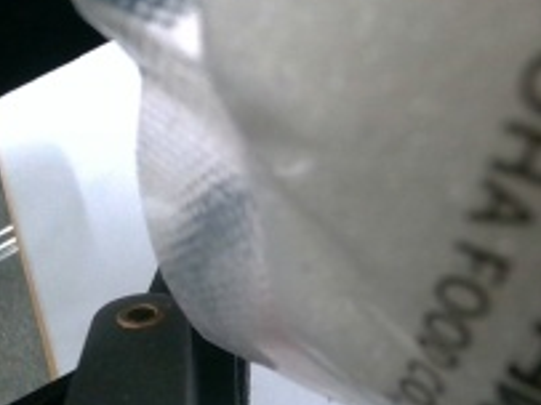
Q: For this image, determine the depth of pixel x=25, y=161. Report lengths in centimeters.
A: About 33 cm
Q: For this image, determine the depth of pixel x=22, y=307. Report lengths in centimeters.
A: About 113 cm
Q: For this image, determine the depth of pixel x=51, y=254. Report lengths in centimeters.
A: About 29 cm
